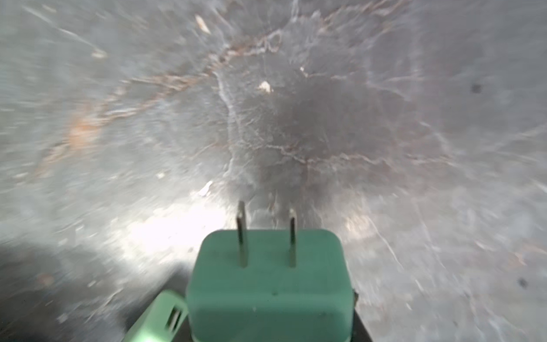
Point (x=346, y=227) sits 130mm from the camera.
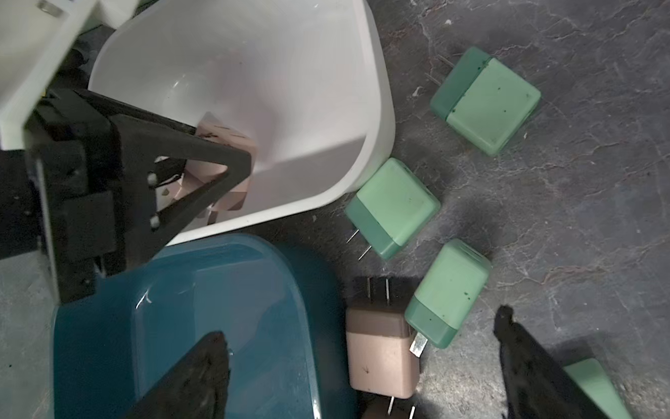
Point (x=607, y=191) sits 173mm from the camera.
